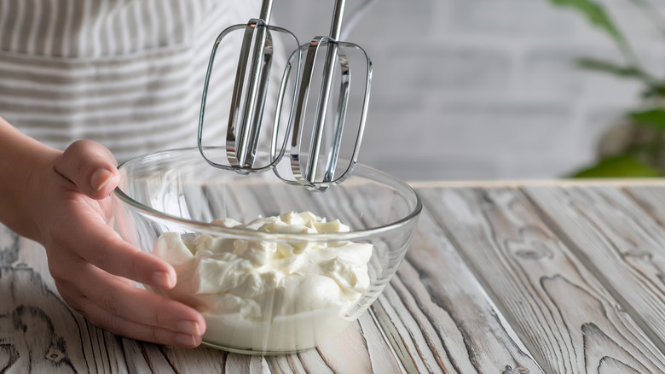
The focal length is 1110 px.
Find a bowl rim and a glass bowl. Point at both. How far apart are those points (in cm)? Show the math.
Bowl rim: at (272, 234), depth ≈ 69.6 cm
Glass bowl: at (269, 250), depth ≈ 71.6 cm
Difference across the image ≈ 1.2 cm
Depth difference = 71.6 - 69.6 = 2.0 cm
Total distance = √(difference across the image² + depth difference²) = √(1.2² + 2.0²) = 2.3 cm
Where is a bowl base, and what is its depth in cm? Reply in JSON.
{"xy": [254, 351], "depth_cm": 75.3}
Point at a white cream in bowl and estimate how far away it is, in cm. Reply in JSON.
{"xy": [268, 282], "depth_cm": 70.8}
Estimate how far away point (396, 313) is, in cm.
84.2
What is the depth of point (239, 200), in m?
0.902
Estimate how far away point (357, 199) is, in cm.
89.8
